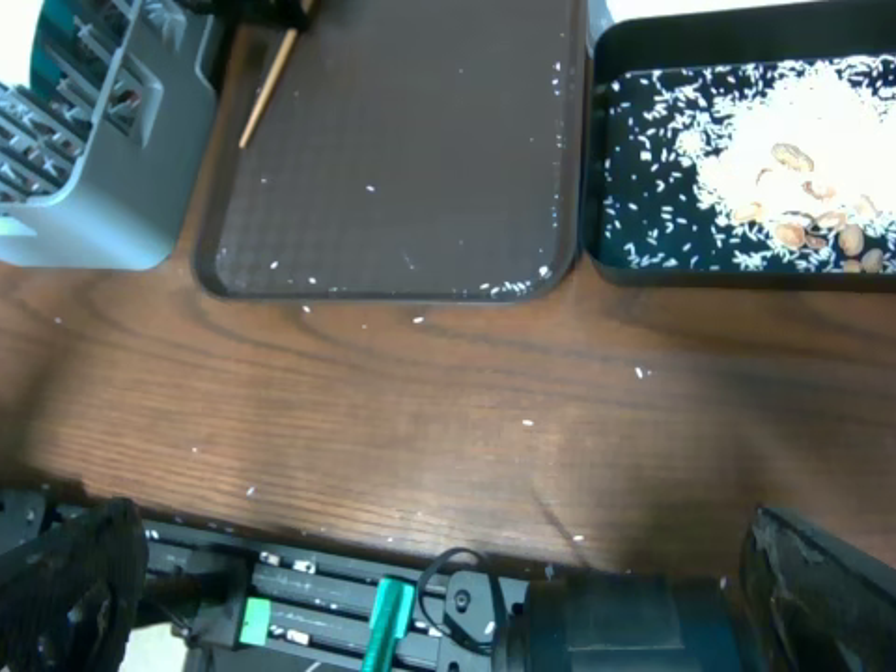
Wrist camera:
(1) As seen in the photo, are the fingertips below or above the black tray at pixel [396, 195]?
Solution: below
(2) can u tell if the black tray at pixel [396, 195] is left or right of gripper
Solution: left
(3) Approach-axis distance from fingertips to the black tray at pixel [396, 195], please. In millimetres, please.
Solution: 386mm
